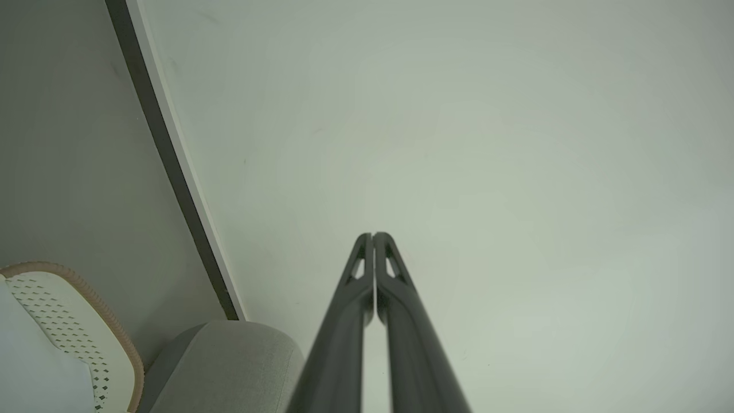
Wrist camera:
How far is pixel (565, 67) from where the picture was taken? 0.533 m
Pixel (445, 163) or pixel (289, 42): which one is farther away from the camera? pixel (445, 163)
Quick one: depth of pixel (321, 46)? 0.528 m
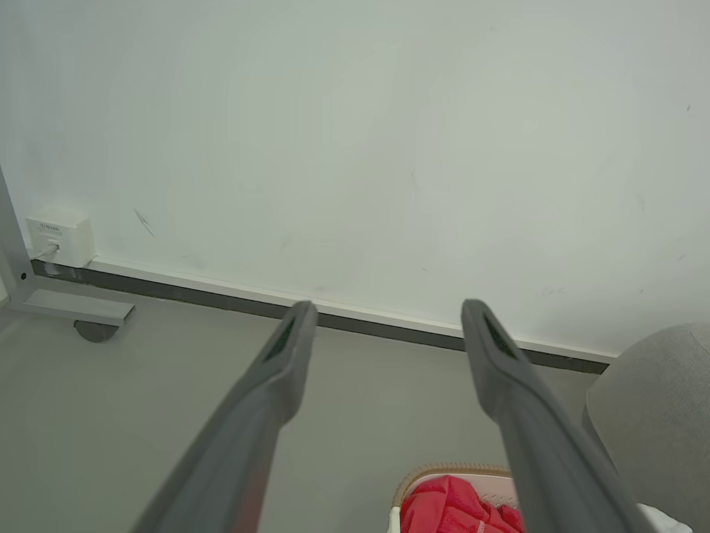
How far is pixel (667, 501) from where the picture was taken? 0.431 m
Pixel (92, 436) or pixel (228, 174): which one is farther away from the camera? pixel (228, 174)
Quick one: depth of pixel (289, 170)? 0.656 m
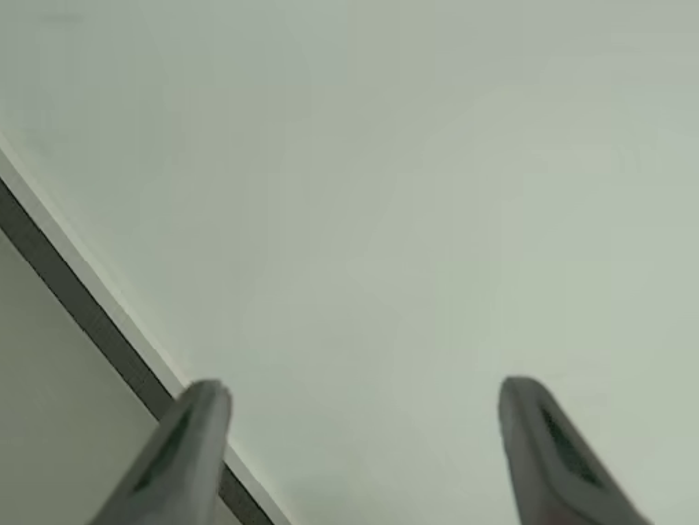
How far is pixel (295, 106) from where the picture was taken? 0.639 m
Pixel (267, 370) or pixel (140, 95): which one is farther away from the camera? pixel (267, 370)
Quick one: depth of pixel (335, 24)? 0.603 m
